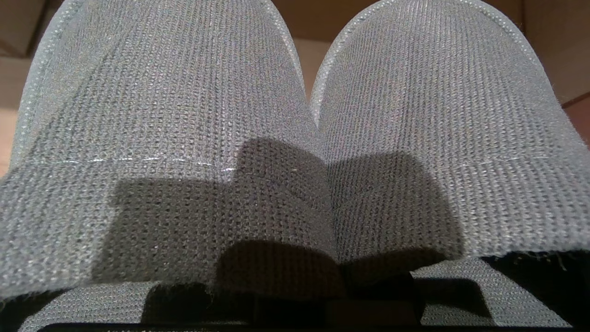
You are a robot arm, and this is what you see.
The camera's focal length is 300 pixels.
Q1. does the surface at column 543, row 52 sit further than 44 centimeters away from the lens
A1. yes

